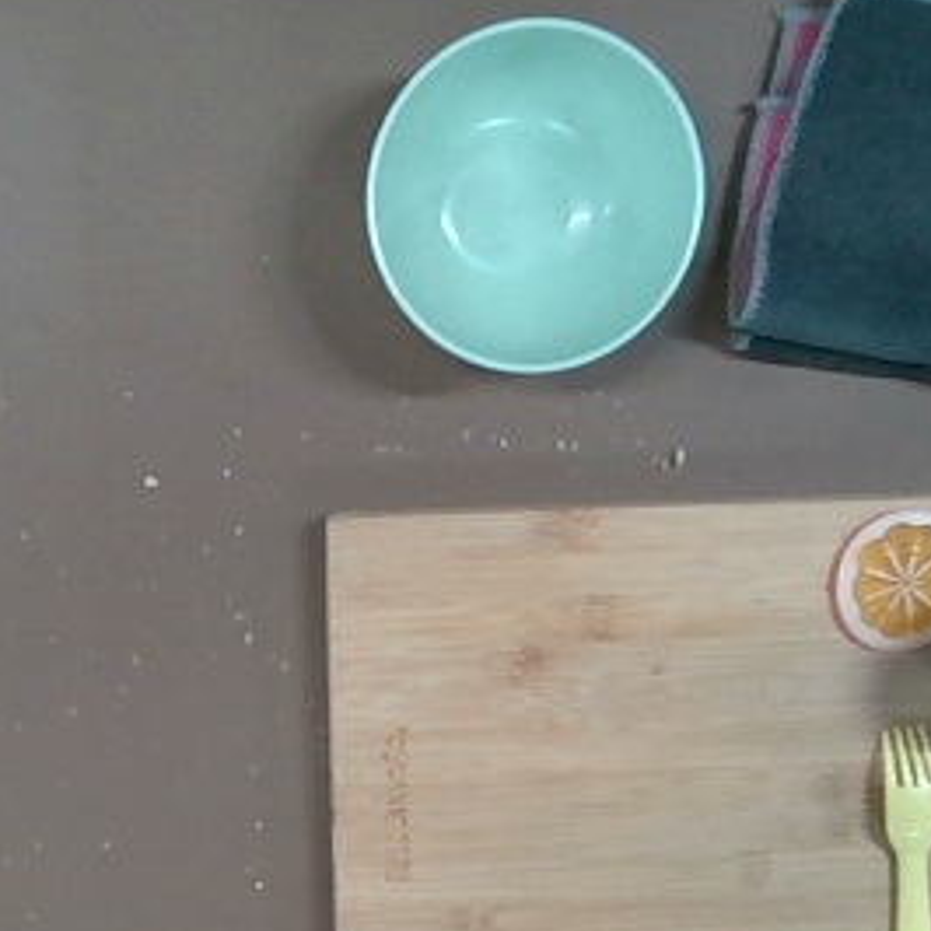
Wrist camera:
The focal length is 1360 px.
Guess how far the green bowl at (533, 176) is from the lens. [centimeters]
51.2 cm.

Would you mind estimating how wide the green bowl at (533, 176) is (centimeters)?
11.8 cm.

